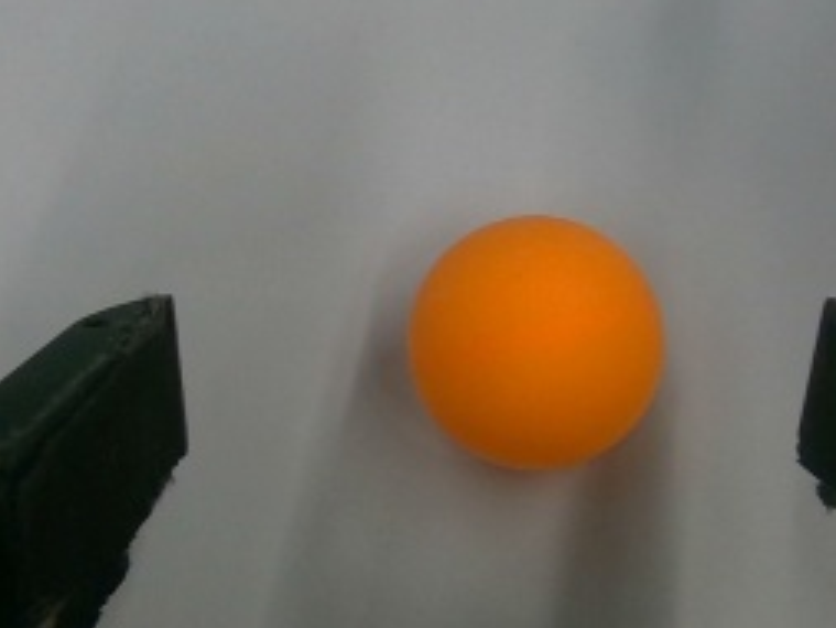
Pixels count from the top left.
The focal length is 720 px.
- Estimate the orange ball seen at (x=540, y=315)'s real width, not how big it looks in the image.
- 3.7 cm
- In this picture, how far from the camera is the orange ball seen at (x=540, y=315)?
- 9.9 cm
